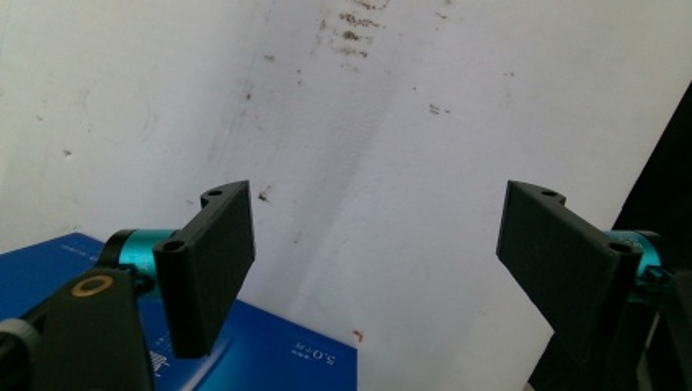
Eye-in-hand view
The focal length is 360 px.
Query: What depth would a depth sensor at the camera report for the spot at pixel [219, 320]?
Result: 8.1 cm
Query: How far does the spot at pixel [209, 206] sit from the spot at pixel [245, 256]?
Result: 2.0 cm
Query: Depth reading at the spot at pixel [307, 263]?
Result: 28.2 cm
Query: dist the spot at pixel [382, 261] to the spot at pixel [307, 263]?
Result: 6.0 cm
